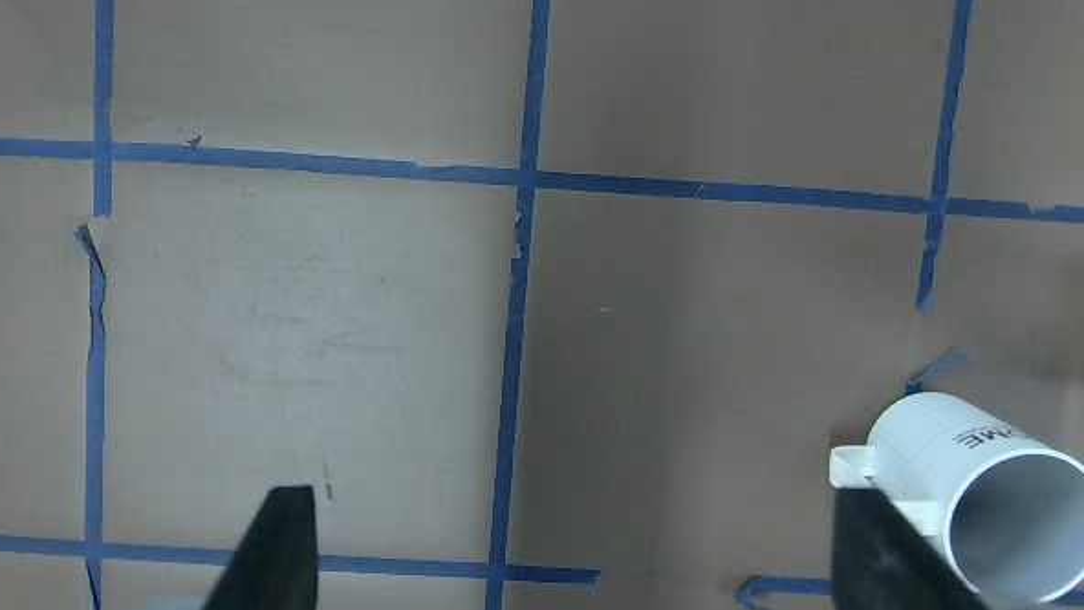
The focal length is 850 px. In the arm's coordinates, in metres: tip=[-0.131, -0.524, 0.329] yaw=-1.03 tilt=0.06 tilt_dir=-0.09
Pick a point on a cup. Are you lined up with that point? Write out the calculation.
Cup: at (997, 497)
Where the gripper would land: (509, 266)
Gap right in the image ≈ 0.271 m
Gap up in the image ≈ -0.135 m
Image right, in the arm's axes = (cos(yaw), sin(yaw)) = (cos(-1.03), sin(-1.03)) = (0.515, -0.857)
Image up, in the arm's axes = (-sin(yaw), cos(yaw)) = (0.857, 0.515)
Move = gap right * image right + gap up * image up = 0.271 * (0.515, -0.857) + (-0.135) * (0.857, 0.515) = (0.024, -0.302) m
Goal = tip + move = (-0.131, -0.524) + (0.024, -0.302) = (-0.107, -0.826) m
Length of the move = sqrt(0.024^2 + (-0.302)^2) = 0.303 m
Lined up (within 0.02 m)? 0.303 >= 0.02, so no
